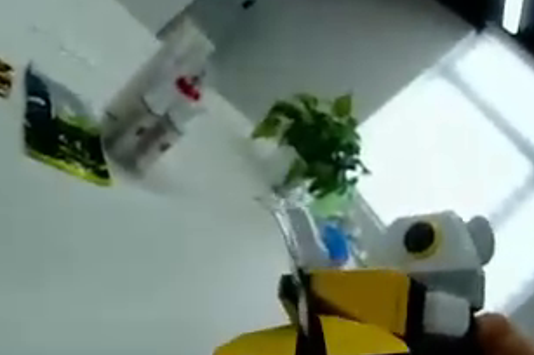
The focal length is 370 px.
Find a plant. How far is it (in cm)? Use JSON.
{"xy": [317, 126], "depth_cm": 115.0}
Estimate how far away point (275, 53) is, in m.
2.993
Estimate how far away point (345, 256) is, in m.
0.962
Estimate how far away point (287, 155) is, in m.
1.164
